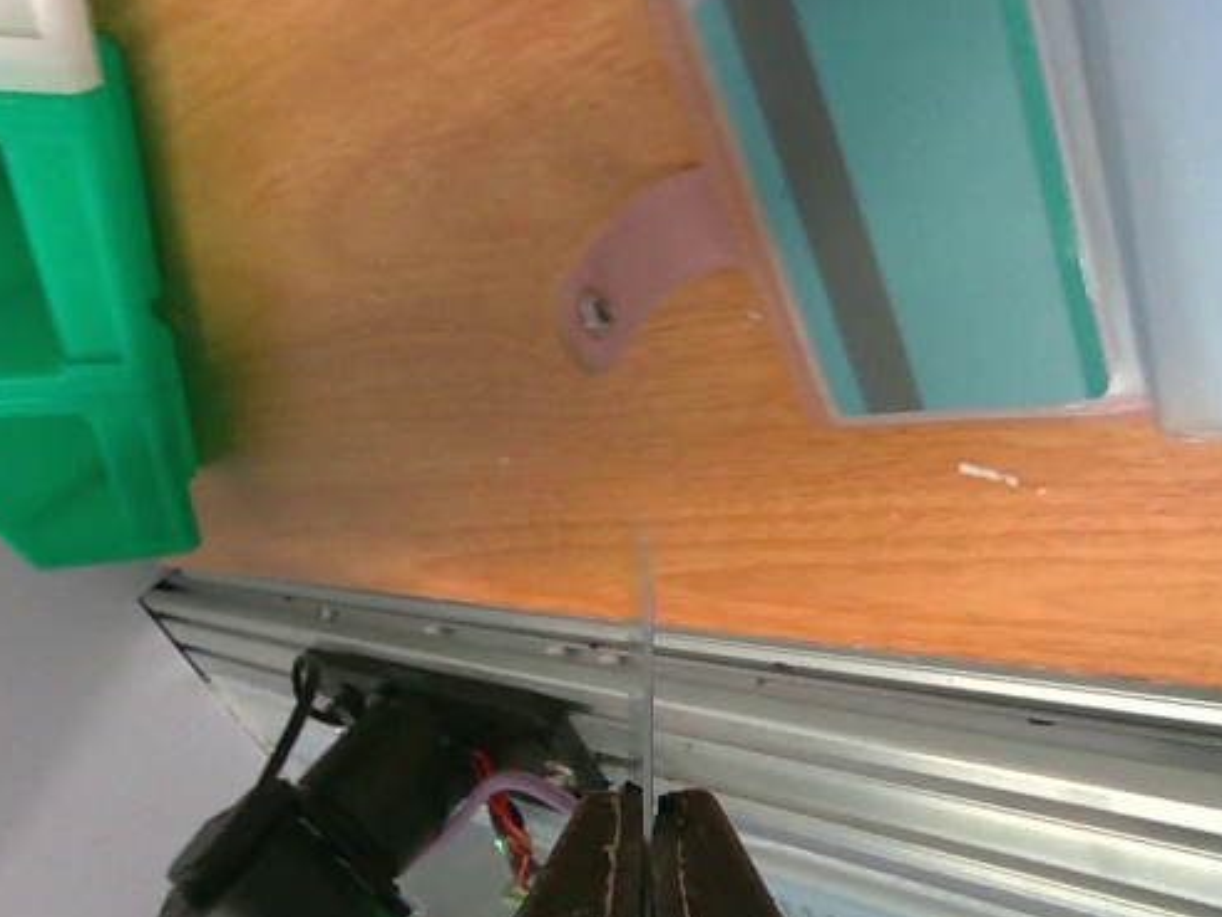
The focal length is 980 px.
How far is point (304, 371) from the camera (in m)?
0.34
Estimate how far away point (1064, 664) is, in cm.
22.5
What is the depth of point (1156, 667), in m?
0.21
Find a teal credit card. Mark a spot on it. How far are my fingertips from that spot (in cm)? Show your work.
Where the fingertips would meet: pixel (647, 836), depth: about 9.5 cm
Teal credit card: pixel (878, 60), depth: about 15.6 cm
Ahead = object depth - fingertip depth = 15.6 - 9.5 = 6.1 cm
Right of the fingertips: about 3.7 cm
Down from the fingertips: about -10.3 cm
Straight-line distance = sqrt(ahead^2 + right^2 + down^2) = sqrt(6.1^2 + 3.7^2 + (-10.3)^2) = 12.5 cm
